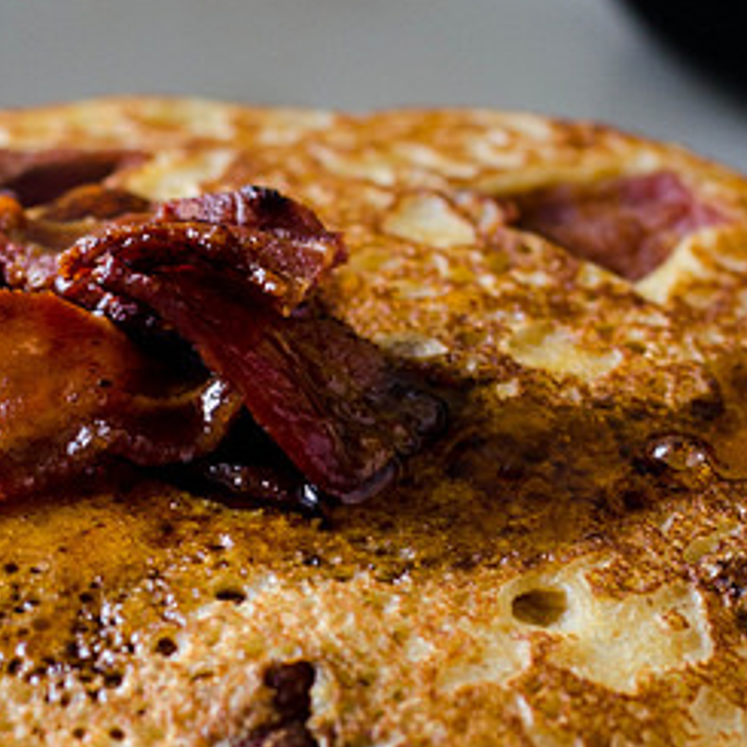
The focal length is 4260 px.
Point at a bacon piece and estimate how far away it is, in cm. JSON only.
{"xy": [266, 330], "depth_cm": 37.7}
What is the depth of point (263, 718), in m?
0.355
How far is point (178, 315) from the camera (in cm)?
37.4
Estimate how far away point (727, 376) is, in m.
0.391
